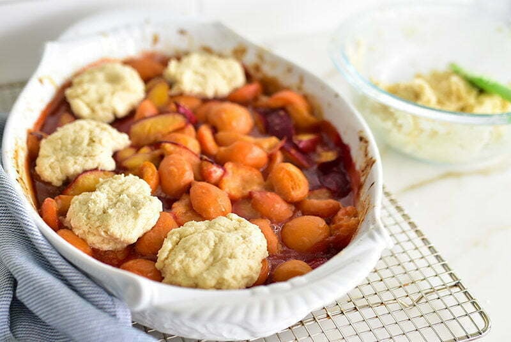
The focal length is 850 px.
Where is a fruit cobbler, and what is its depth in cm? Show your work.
Location: (193, 172)
Edges: (29, 136), (356, 210)
Size in pixels = sqrt((356 - 29)^2 + (210 - 136)^2) = 335 px
Actual size: about 23.4 cm
Distance from the camera = focal length * actual size / size in pixels = 850 * 23.4 / 335 = 59.4 cm
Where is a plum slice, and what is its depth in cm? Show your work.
Location: (155, 128)
Edges: (129, 137), (184, 117)
Size in pixels = sqrt((184 - 129)^2 + (137 - 117)^2) = 59 px
Actual size: about 4.3 cm
Distance from the camera = focal length * actual size / size in pixels = 850 * 4.3 / 59 = 61.9 cm
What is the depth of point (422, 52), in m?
0.781
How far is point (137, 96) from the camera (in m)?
0.659
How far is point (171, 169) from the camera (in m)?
0.585
